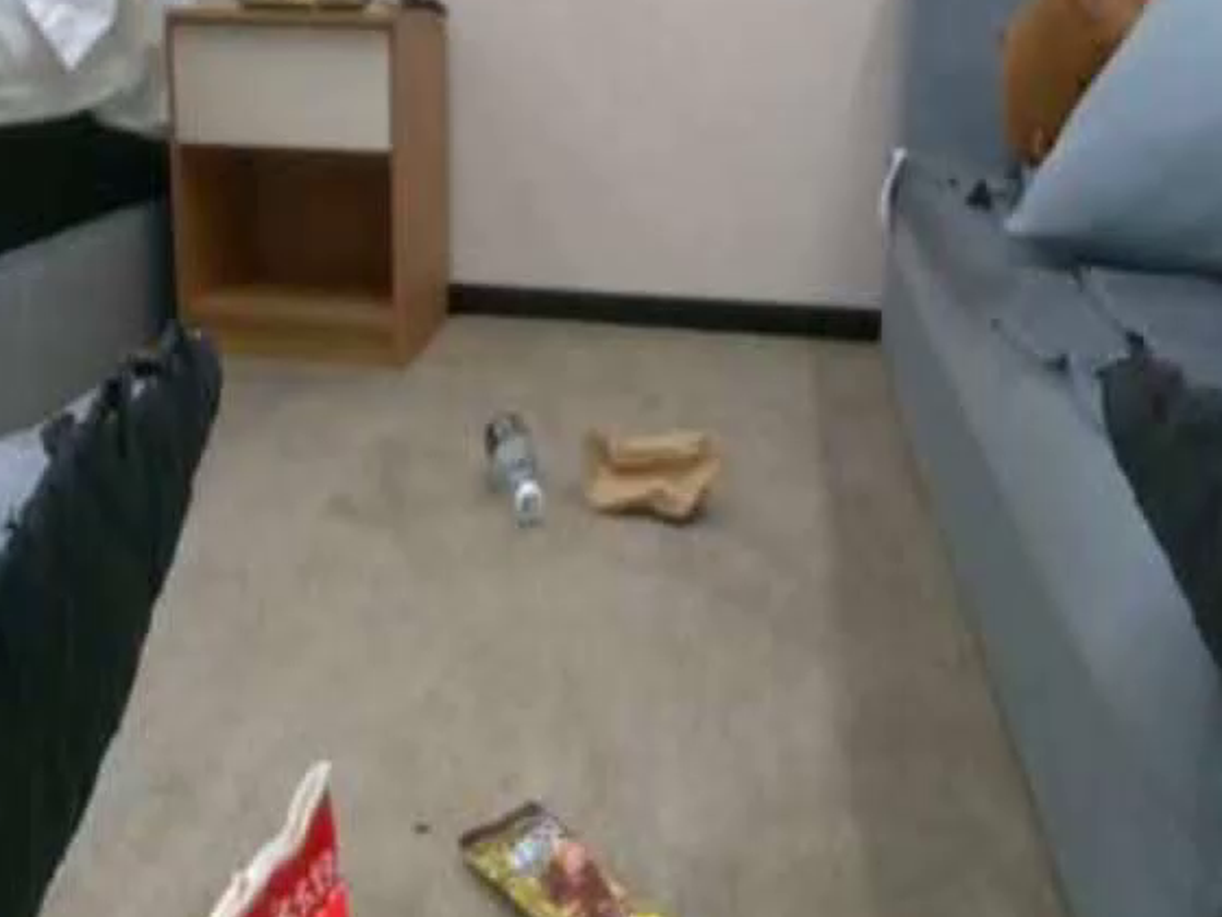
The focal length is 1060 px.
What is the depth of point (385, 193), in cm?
200.0
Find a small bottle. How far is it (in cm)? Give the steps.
Location: (513, 455)
Edges: (504, 416), (524, 525)
Size in pixels = √((524 − 504)² + (525 − 416)²) = 111 px
Actual size ≈ 13.1 cm
Distance = focal length × actual size ÷ size in pixels = 1060 × 13.1 ÷ 111 = 125.1 cm
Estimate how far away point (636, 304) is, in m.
2.033
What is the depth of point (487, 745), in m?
0.907
